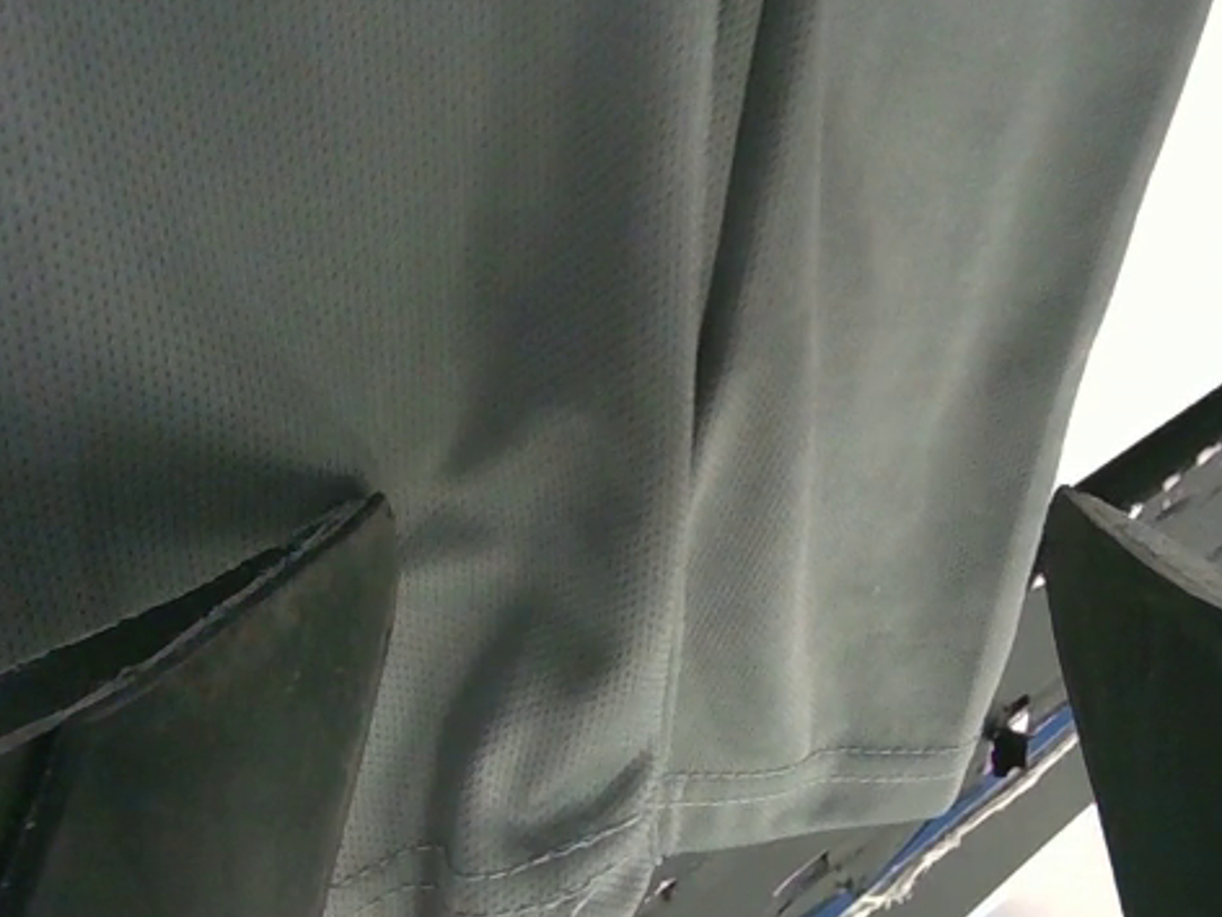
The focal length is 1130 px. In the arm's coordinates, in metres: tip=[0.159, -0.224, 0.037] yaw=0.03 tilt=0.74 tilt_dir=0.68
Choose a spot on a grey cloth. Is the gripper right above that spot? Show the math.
Grey cloth: pixel (493, 135)
Going straight down, the gripper lands at: (661, 473)
Offset right in the image ≈ -0.019 m
Offset up in the image ≈ 0.050 m
Image right, in the arm's axes = (cos(yaw), sin(yaw)) = (cos(0.03), sin(0.03)) = (1.000, 0.030)
Image up, in the arm's axes = (-sin(yaw), cos(yaw)) = (-0.030, 1.000)
Move = offset right × image right + offset up × image up = -0.019 × (1.000, 0.030) + 0.050 × (-0.030, 1.000) = (-0.021, 0.049) m
New position = tip + move = (0.159, -0.224) + (-0.021, 0.049) = (0.138, -0.175) m
Length of the move = √((-0.021)² + 0.049²) = 0.053 m
Lined up (within 0.02 m)? 0.053 ≥ 0.02, so no
